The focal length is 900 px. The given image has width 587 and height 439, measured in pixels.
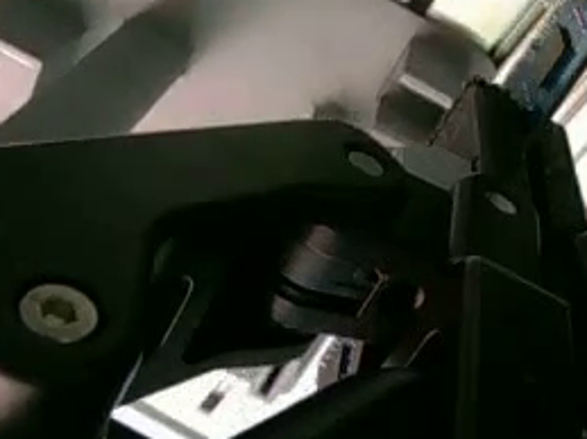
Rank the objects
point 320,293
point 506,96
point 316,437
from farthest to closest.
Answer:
1. point 506,96
2. point 320,293
3. point 316,437

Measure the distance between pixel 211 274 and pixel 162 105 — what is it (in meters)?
0.313

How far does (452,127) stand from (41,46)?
0.256 metres

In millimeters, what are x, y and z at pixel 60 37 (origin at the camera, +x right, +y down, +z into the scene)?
(-93, -74, 384)

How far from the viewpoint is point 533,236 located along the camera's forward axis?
11.9 cm

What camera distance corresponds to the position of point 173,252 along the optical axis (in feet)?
0.317

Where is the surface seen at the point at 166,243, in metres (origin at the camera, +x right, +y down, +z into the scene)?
(-0.012, 0.002, 0.094)

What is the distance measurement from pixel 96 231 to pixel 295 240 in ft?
0.095

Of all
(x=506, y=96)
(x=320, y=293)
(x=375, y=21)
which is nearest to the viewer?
(x=320, y=293)

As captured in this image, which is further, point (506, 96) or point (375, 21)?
point (375, 21)

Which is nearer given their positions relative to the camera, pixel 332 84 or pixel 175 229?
pixel 175 229

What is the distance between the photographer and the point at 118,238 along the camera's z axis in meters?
0.089

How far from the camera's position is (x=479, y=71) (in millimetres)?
365

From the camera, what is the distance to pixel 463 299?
9.5cm

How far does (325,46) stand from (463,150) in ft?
0.791

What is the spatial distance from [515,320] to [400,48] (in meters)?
0.292

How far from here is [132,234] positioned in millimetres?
90

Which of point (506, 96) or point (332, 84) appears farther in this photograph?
point (332, 84)

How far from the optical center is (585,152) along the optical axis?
1.258 feet

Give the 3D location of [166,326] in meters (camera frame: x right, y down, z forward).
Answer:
(-0.013, 0.012, 0.101)

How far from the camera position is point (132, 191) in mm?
96

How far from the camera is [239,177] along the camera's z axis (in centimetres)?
10.4

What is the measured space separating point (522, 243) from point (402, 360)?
26 mm
